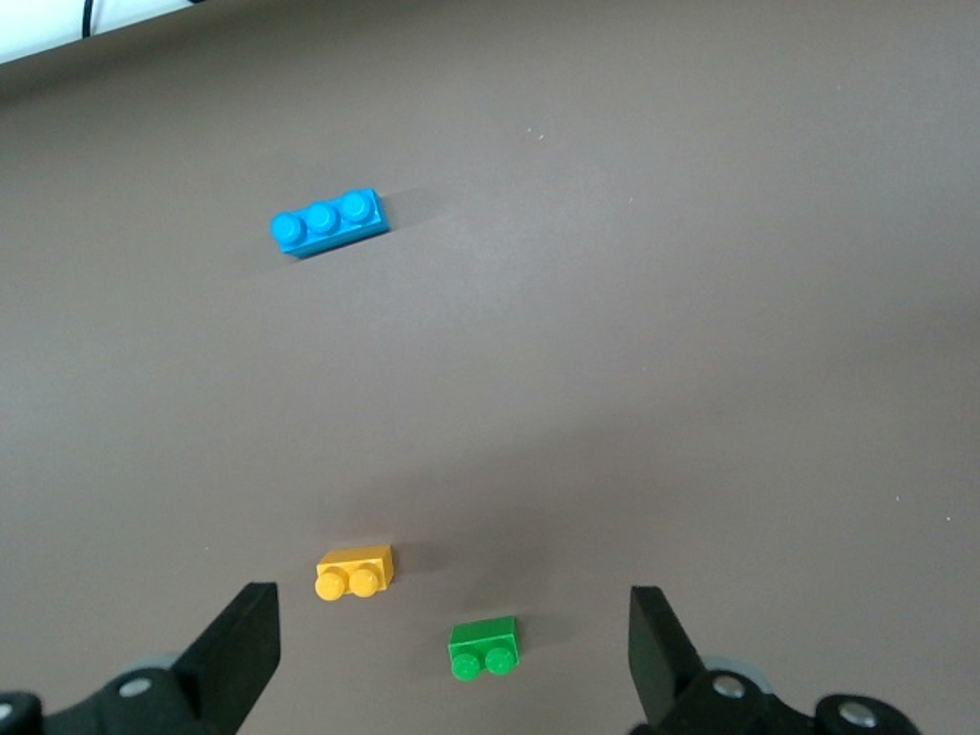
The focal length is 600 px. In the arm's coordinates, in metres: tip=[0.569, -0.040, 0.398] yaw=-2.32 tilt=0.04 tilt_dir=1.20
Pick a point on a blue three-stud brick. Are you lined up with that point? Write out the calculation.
Blue three-stud brick: pixel (329, 222)
Spot straight below the gripper: (501, 395)
Offset right in the picture ≈ -0.146 m
Offset up in the picture ≈ 0.160 m
Picture right, in the arm's axes = (cos(yaw), sin(yaw)) = (cos(-2.32), sin(-2.32)) = (-0.681, -0.732)
Picture up, in the arm's axes = (-sin(yaw), cos(yaw)) = (0.732, -0.681)
Move = offset right × picture right + offset up × picture up = -0.146 × (-0.681, -0.732) + 0.160 × (0.732, -0.681) = (0.217, -0.002) m
Goal = tip + move = (0.569, -0.040) + (0.217, -0.002) = (0.786, -0.042) m
Distance to move = √(0.217² + (-0.002)²) = 0.217 m
Lined up (within 0.02 m)? 0.217 ≥ 0.02, so no
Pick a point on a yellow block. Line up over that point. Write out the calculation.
Yellow block: pixel (354, 574)
Spot straight below the gripper: (501, 395)
Offset right in the picture ≈ -0.134 m
Offset up in the picture ≈ -0.153 m
Picture right, in the arm's axes = (cos(yaw), sin(yaw)) = (cos(-2.32), sin(-2.32)) = (-0.681, -0.732)
Picture up, in the arm's axes = (-sin(yaw), cos(yaw)) = (0.732, -0.681)
Move = offset right × picture right + offset up × picture up = -0.134 × (-0.681, -0.732) + (-0.153) × (0.732, -0.681) = (-0.021, 0.202) m
Goal = tip + move = (0.569, -0.040) + (-0.021, 0.202) = (0.548, 0.162) m
Distance to move = √((-0.021)² + 0.202²) = 0.203 m
Lined up already (within 0.02 m)? 0.203 ≥ 0.02, so no
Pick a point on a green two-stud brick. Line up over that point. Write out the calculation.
Green two-stud brick: pixel (486, 648)
Spot straight below the gripper: (501, 395)
Offset right in the picture ≈ -0.018 m
Offset up in the picture ≈ -0.229 m
Picture right, in the arm's axes = (cos(yaw), sin(yaw)) = (cos(-2.32), sin(-2.32)) = (-0.681, -0.732)
Picture up, in the arm's axes = (-sin(yaw), cos(yaw)) = (0.732, -0.681)
Move = offset right × picture right + offset up × picture up = -0.018 × (-0.681, -0.732) + (-0.229) × (0.732, -0.681) = (-0.155, 0.169) m
Goal = tip + move = (0.569, -0.040) + (-0.155, 0.169) = (0.414, 0.129) m
Distance to move = √((-0.155)² + 0.169²) = 0.229 m
Lined up already (within 0.02 m)? 0.229 ≥ 0.02, so no
